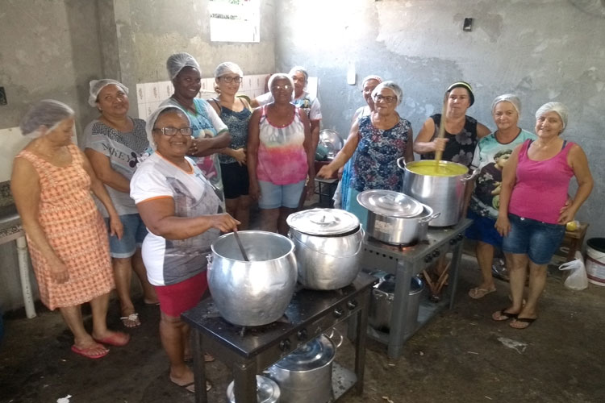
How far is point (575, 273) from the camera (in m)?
3.801
